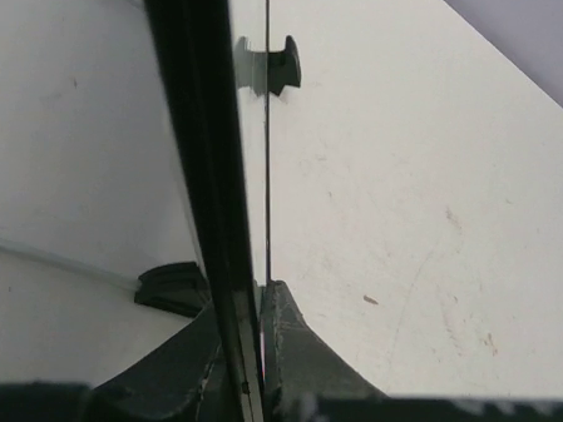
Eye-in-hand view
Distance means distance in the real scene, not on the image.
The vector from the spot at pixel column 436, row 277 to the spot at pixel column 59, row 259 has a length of 0.258 m.
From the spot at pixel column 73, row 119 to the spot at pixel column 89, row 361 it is 0.108 m.
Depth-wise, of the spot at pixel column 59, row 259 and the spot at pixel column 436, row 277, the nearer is the spot at pixel column 59, row 259.
